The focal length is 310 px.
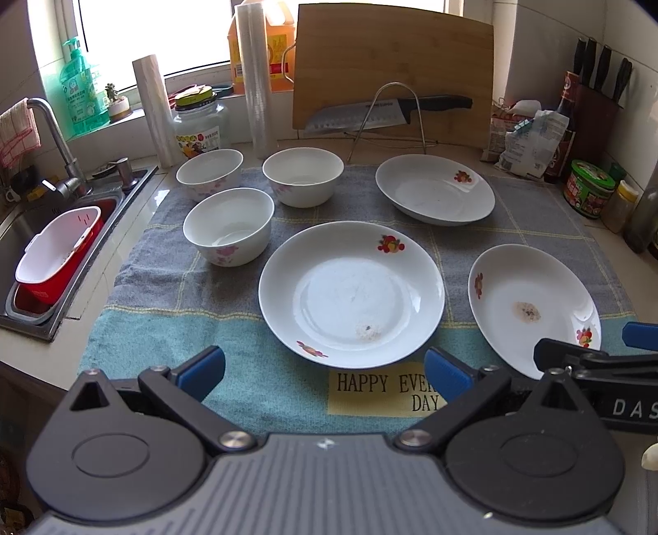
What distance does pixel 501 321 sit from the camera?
287 mm

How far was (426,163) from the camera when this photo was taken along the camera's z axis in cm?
46.4

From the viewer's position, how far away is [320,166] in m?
0.432

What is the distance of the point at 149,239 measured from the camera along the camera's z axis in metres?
0.389

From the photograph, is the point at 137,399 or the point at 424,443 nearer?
the point at 424,443

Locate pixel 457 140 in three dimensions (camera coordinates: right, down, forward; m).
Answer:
(0.221, -0.233, 0.465)

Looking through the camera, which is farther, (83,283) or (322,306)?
(83,283)

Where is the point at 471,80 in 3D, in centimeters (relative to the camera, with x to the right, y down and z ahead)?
(24.2, -33.3, 40.8)

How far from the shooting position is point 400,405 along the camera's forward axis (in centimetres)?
24.3

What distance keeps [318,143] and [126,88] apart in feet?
1.845

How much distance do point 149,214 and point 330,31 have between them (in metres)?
0.433

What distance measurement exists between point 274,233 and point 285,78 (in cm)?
33.9

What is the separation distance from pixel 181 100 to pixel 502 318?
22.79 inches

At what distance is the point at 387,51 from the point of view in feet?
1.337

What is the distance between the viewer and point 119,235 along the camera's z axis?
41.4 centimetres

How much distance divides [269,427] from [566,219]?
0.542 m

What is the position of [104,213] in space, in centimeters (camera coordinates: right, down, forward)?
(-43.5, -12.0, 47.3)

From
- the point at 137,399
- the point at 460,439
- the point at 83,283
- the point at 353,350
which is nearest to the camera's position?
the point at 460,439

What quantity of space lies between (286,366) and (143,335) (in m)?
0.170

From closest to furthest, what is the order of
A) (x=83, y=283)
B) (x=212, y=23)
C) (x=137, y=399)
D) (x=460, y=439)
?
(x=460, y=439), (x=137, y=399), (x=83, y=283), (x=212, y=23)

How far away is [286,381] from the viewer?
10.17 inches

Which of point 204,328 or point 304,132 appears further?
point 304,132

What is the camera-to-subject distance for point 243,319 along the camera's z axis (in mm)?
302
